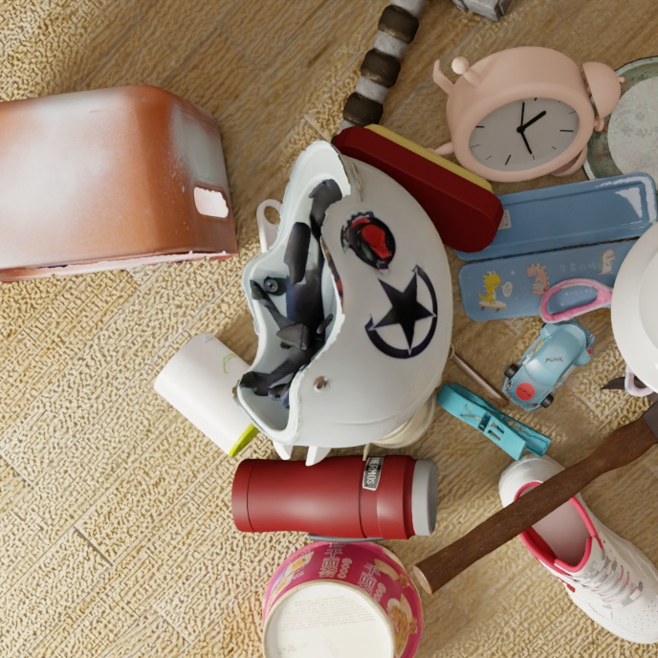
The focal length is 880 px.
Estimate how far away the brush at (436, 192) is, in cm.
82.8
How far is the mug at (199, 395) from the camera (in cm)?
89.7
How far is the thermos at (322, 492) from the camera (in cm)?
90.6
